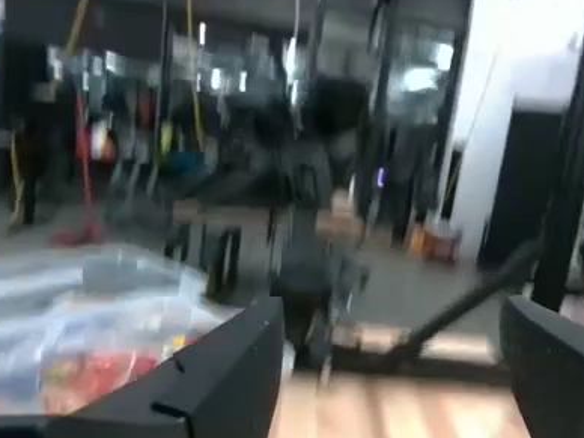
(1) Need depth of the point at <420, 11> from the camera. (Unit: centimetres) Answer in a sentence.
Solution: In camera coordinates, the point at <420, 11> has a depth of 463 cm.
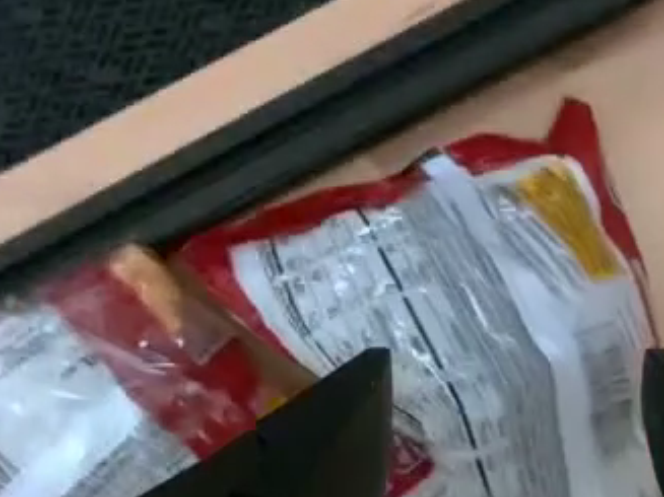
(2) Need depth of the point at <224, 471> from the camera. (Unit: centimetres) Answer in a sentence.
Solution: In camera coordinates, the point at <224, 471> has a depth of 7 cm.
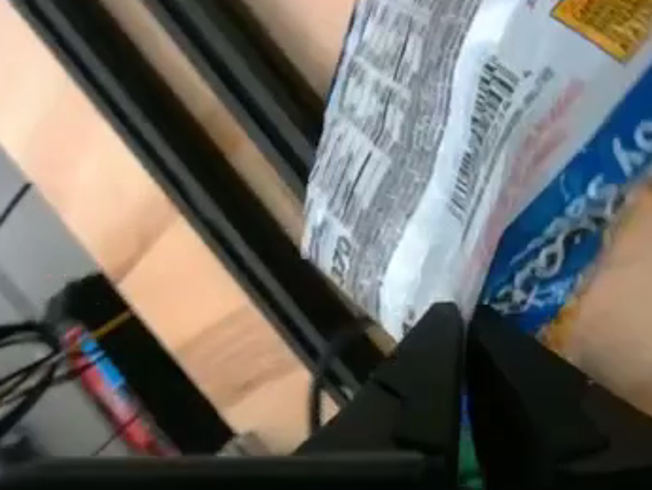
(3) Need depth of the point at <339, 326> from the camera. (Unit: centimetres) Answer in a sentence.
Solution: In camera coordinates, the point at <339, 326> has a depth of 29 cm.
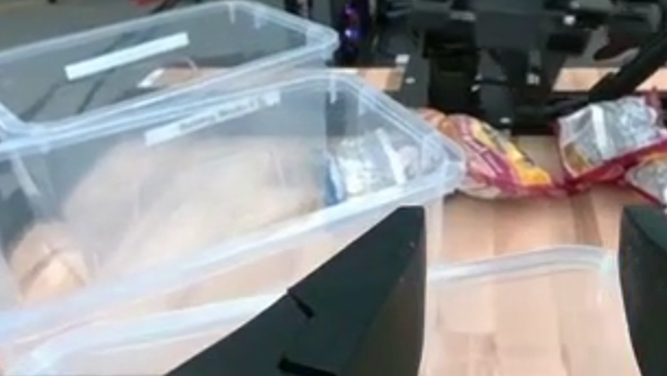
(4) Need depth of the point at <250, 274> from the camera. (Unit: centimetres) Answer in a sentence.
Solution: In camera coordinates, the point at <250, 274> has a depth of 38 cm.
